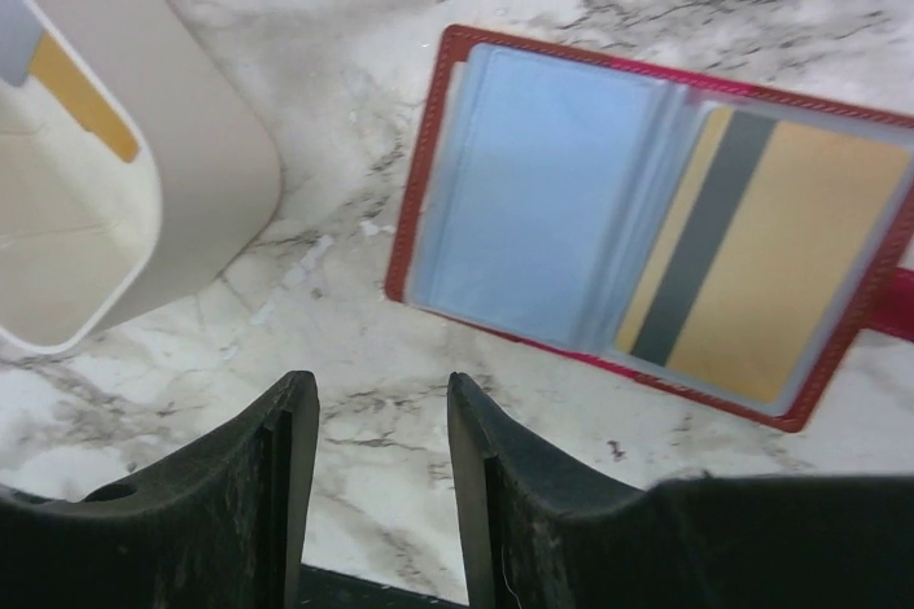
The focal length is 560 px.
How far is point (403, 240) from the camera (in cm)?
21.9
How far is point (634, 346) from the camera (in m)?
0.199
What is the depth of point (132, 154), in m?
0.252
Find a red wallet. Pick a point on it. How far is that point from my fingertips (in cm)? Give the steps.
Where the fingertips would meet: pixel (380, 385), depth: about 14.9 cm
Red wallet: pixel (661, 214), depth: about 18.4 cm
Ahead = object depth - fingertip depth = 18.4 - 14.9 = 3.5 cm
Right of the fingertips: about 9.1 cm
Down from the fingertips: about -5.2 cm
Distance = sqrt(ahead^2 + right^2 + down^2) = sqrt(3.5^2 + 9.1^2 + (-5.2)^2) = 11.0 cm
